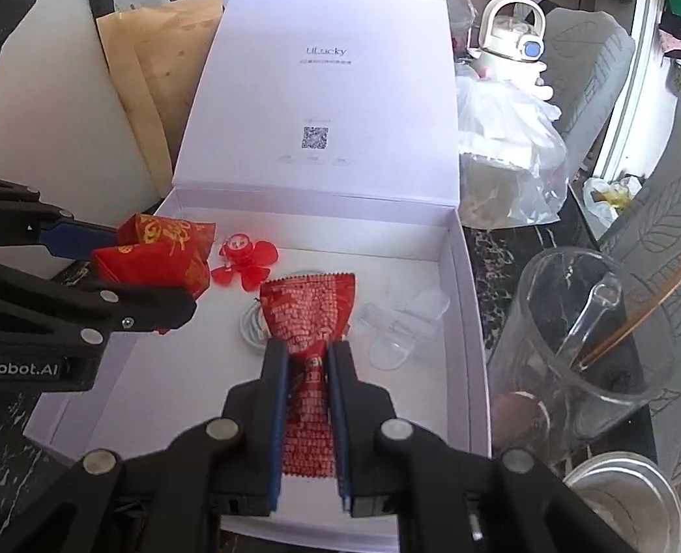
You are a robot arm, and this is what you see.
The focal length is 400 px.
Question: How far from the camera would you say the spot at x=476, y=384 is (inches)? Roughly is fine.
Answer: 7 inches

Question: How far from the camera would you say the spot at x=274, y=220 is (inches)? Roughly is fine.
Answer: 12 inches

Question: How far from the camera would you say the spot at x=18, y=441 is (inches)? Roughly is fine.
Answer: 7 inches

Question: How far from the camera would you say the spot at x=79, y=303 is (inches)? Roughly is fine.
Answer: 4 inches

